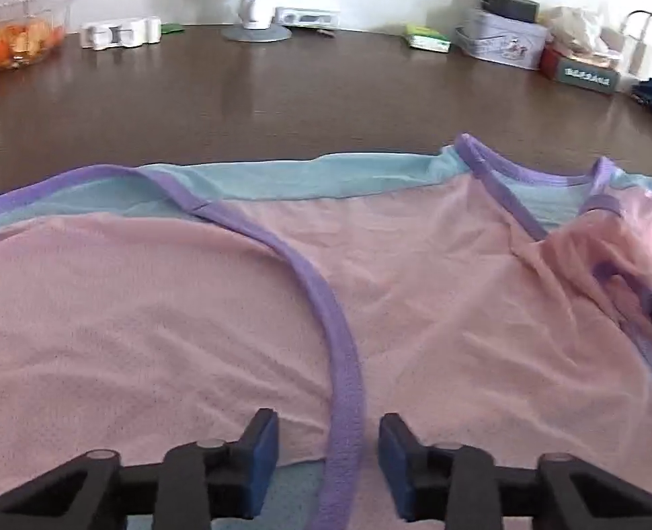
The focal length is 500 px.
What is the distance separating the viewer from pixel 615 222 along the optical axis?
0.25 metres

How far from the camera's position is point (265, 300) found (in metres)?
0.22

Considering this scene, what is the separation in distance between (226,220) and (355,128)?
0.545ft

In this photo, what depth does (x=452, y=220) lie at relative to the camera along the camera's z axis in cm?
28.2

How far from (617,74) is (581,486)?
692mm

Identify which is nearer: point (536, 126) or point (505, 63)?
point (536, 126)

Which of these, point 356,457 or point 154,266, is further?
point 154,266

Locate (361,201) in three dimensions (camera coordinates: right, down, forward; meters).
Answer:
(0.021, -0.037, 0.290)

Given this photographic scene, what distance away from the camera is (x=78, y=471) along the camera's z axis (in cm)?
8.1

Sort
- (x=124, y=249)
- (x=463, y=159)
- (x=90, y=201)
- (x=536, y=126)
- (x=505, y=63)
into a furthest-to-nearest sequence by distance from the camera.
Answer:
(x=505, y=63) → (x=536, y=126) → (x=463, y=159) → (x=90, y=201) → (x=124, y=249)

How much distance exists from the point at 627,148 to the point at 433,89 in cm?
21.1

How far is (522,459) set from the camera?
0.553ft

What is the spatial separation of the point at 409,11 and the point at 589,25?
25.3cm

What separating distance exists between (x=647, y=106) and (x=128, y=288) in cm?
71.1

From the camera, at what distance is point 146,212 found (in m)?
0.27

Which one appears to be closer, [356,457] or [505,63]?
[356,457]

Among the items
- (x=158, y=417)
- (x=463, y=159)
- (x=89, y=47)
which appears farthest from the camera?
(x=89, y=47)

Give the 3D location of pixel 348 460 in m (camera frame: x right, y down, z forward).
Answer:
(0.008, 0.067, 0.164)

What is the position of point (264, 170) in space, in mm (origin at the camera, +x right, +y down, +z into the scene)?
(-38, -58, 305)

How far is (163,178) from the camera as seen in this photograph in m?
0.28

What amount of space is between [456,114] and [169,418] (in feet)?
1.22

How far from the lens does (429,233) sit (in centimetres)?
27.0

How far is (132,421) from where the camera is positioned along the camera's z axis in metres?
0.17
